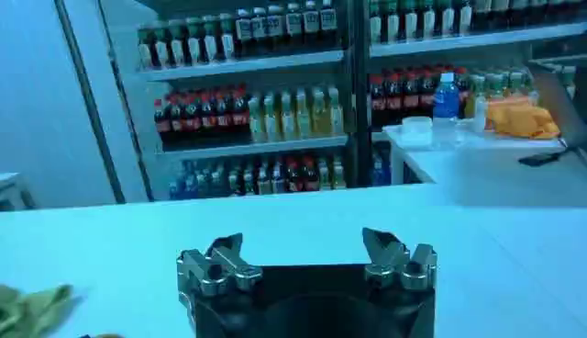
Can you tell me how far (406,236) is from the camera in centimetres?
46.3

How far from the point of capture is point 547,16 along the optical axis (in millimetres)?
1208

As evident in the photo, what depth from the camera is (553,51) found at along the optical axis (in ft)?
4.262
